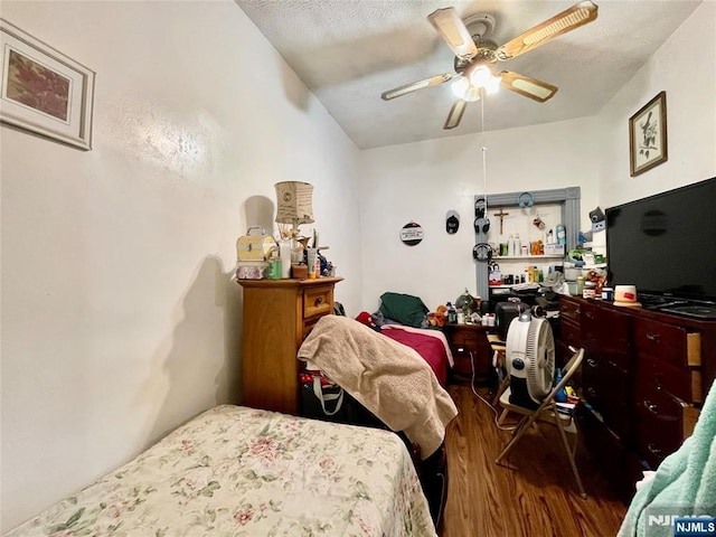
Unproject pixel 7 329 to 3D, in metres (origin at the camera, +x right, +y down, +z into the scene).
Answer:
(-0.94, 0.16, 0.75)

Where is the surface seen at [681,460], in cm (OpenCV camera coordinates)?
(62, 36, 53)

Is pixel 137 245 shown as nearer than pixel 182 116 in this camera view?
Yes

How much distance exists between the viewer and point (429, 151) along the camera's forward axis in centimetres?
353

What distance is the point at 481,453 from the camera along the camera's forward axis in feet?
6.27

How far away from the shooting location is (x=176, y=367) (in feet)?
4.02

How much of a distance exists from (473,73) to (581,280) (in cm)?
188

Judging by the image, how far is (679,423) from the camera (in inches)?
45.4

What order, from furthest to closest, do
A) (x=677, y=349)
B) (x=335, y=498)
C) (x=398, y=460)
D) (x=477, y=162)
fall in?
1. (x=477, y=162)
2. (x=677, y=349)
3. (x=398, y=460)
4. (x=335, y=498)

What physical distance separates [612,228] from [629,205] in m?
0.23

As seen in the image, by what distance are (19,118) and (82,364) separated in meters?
0.74

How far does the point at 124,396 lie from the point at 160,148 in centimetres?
99

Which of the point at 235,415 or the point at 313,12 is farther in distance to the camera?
the point at 313,12

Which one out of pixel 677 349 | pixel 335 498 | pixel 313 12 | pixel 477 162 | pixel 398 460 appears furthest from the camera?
pixel 477 162

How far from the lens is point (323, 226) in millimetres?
2717

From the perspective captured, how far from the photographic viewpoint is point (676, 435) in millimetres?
1177

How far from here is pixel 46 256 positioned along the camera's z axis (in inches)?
32.8

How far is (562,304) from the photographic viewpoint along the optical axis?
252cm

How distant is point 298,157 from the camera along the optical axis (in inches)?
89.2

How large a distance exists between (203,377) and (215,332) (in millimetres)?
214

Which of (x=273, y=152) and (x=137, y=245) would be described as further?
(x=273, y=152)

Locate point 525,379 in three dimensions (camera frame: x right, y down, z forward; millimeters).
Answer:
(983, 654, 1648)

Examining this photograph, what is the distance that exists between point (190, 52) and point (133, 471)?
68.8 inches
